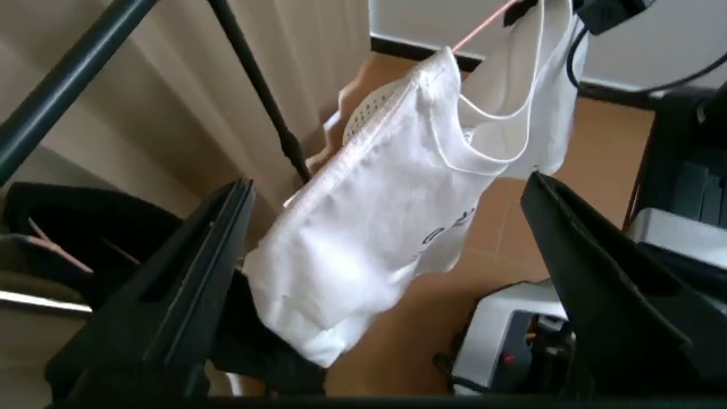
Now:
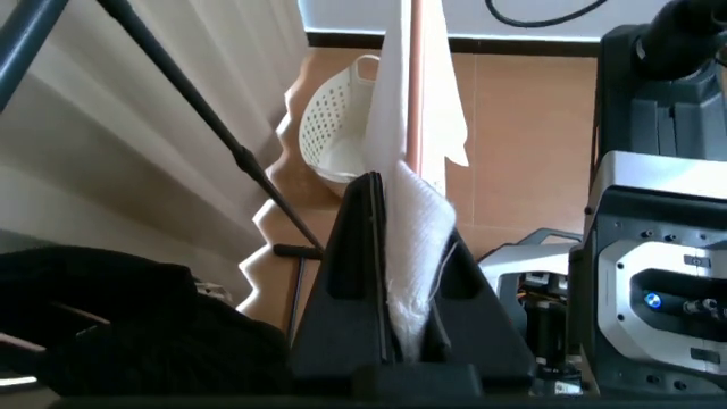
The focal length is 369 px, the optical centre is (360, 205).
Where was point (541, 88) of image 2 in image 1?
[594, 133]
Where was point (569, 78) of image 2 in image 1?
[625, 130]
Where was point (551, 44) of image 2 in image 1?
[613, 92]
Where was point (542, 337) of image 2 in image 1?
[542, 382]
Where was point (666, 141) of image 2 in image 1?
[709, 209]
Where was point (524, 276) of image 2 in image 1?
[537, 318]
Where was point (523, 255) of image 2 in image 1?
[539, 295]
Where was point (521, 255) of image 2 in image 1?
[538, 295]
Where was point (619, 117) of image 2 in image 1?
[664, 176]
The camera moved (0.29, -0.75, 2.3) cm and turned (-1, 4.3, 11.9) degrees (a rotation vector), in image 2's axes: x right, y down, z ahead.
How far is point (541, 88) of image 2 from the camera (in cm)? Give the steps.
Same point in image 1: (594, 133)
Lens distortion: small
Corrected for the turn = (594, 133) rotated by (1, -4.3, -11.9) degrees = (539, 87)
Disparity in x = 539 - 541 = -2 px, too small to triangulate
Depth ≈ 150.0 cm
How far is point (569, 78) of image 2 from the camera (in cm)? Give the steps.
Same point in image 1: (625, 130)
Lens distortion: small
Corrected for the turn = (625, 130) rotated by (1, -4.3, -11.9) degrees = (566, 79)
Disparity in x = 566 - 569 = -3 px, too small to triangulate
Depth ≈ 149.3 cm
